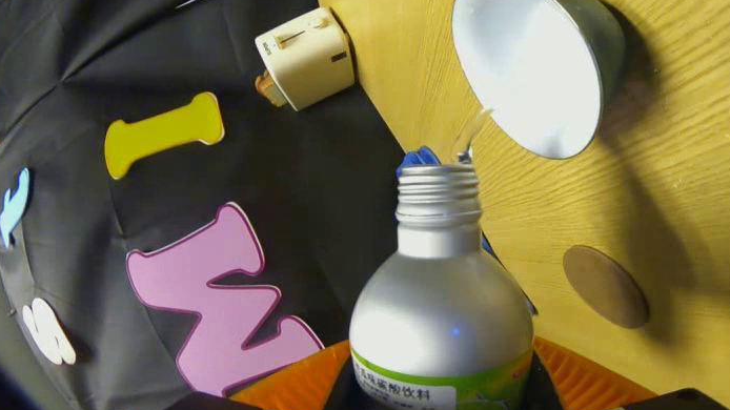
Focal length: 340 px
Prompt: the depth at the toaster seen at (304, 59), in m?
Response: approx. 0.546 metres

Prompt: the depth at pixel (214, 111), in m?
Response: approx. 0.676 metres

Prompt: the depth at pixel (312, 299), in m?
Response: approx. 0.556 metres

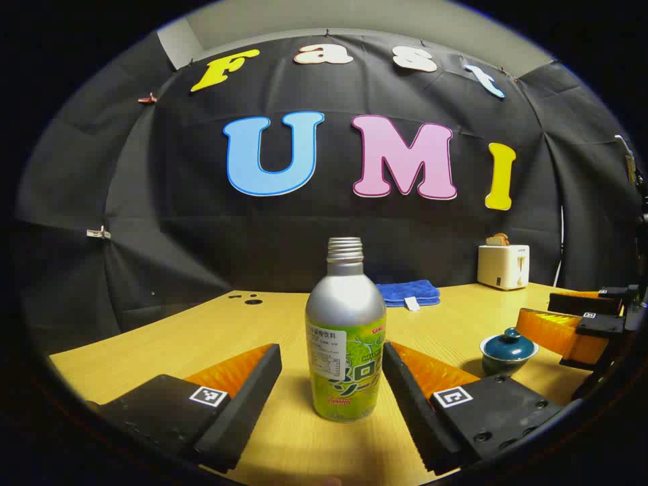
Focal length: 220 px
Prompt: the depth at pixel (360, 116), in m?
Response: approx. 0.565 metres

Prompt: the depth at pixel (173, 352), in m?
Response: approx. 0.275 metres

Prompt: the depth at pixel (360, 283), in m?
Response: approx. 0.158 metres

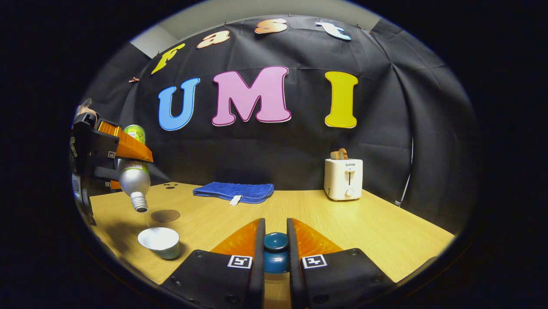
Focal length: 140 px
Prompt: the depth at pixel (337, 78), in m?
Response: approx. 0.533 metres

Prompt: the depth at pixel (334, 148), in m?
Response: approx. 0.626 metres

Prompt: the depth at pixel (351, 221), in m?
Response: approx. 0.289 metres

